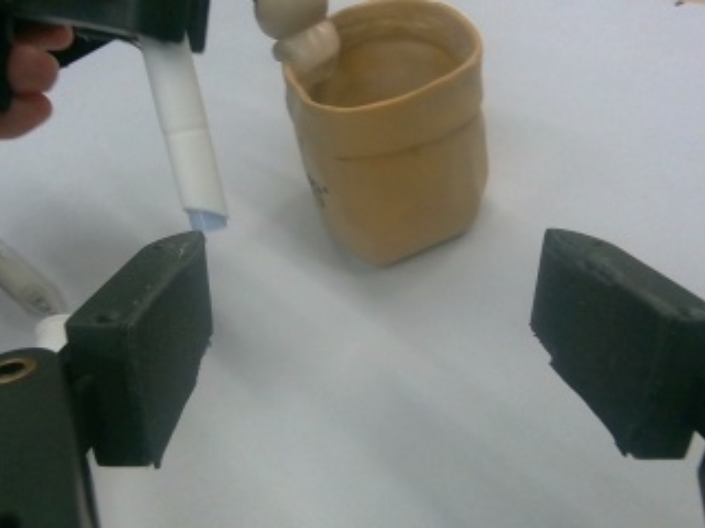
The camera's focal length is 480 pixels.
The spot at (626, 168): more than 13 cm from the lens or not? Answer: yes
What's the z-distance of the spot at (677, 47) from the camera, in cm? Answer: approx. 26.0 cm
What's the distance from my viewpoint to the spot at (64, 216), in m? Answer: approx. 0.268 m
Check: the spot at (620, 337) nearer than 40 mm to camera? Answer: no
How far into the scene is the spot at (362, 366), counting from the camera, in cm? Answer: approx. 17.3 cm
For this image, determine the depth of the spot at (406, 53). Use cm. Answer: approx. 19.7 cm
